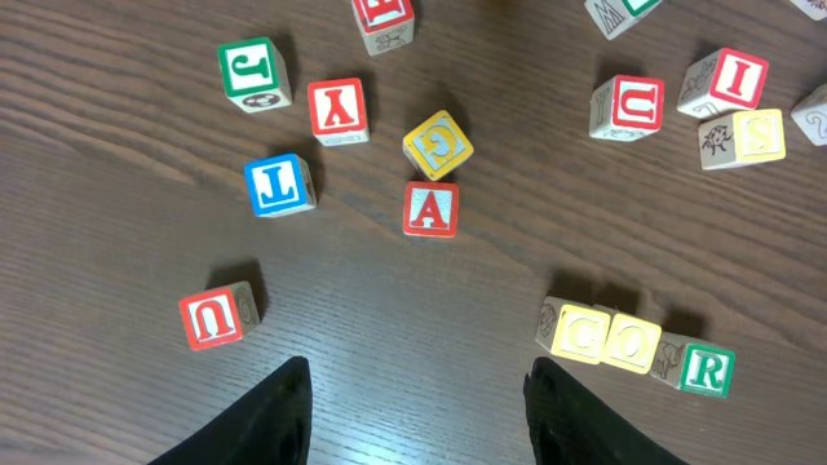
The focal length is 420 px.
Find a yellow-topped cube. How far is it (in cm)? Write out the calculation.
Location: (437, 147)
Endpoints: (415, 163), (461, 129)
Span in the image = √((461 − 415)² + (163 − 129)²) = 57 px
Actual span ≈ 3.2 cm
Depth = focal length × actual span ÷ span in the image = 420 × 3.2 ÷ 57 = 23.6 cm
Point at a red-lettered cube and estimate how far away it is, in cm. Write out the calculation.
Location: (220, 311)
Endpoints: (212, 289), (227, 343)
Span in the image = √((227 − 212)² + (343 − 289)²) = 56 px
Actual span ≈ 3.1 cm
Depth = focal length × actual span ÷ span in the image = 420 × 3.1 ÷ 56 = 23.2 cm
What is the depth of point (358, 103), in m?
0.233
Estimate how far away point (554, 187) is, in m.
0.269
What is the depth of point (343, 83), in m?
0.233
